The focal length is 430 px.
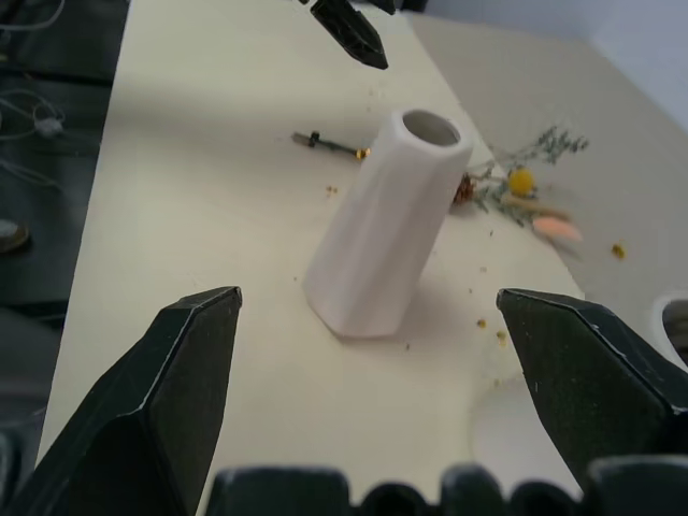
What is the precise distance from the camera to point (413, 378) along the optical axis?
0.913 ft

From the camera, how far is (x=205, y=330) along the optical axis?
7.8 cm

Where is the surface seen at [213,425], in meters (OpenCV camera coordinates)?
(-0.024, 0.032, 0.079)

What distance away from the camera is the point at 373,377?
0.27 metres

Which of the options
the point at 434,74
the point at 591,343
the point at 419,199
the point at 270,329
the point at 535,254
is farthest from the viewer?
the point at 434,74

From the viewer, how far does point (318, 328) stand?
0.928 ft

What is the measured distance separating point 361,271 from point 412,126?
8.3 cm

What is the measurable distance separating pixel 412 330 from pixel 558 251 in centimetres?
19.5

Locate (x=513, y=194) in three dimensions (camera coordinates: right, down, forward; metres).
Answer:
(0.179, -0.065, 0.433)

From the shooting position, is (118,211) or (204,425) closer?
(204,425)

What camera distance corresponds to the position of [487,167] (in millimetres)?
457

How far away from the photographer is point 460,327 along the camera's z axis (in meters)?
0.31

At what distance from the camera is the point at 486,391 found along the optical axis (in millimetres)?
285

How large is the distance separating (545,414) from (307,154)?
0.34 meters

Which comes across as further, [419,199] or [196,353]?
[419,199]

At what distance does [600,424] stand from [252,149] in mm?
352

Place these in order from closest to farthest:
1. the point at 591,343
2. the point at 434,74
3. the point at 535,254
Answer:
1. the point at 591,343
2. the point at 535,254
3. the point at 434,74

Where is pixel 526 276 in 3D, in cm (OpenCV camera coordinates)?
(16.3, 1.7, 36.8)

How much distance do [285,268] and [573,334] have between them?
24.4 centimetres

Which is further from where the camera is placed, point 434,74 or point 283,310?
point 434,74

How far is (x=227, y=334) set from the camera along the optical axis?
0.306ft

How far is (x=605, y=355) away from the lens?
0.223 feet

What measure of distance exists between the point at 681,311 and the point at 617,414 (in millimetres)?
151
